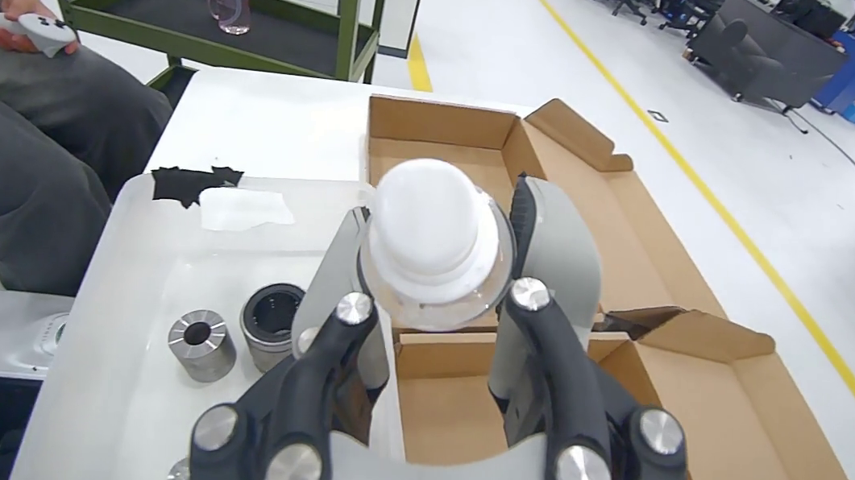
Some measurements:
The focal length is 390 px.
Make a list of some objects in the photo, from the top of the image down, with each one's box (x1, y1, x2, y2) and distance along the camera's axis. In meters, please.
metal cylinder: [241, 283, 305, 373]; 0.302 m
metal cylinder: [168, 309, 236, 383]; 0.288 m

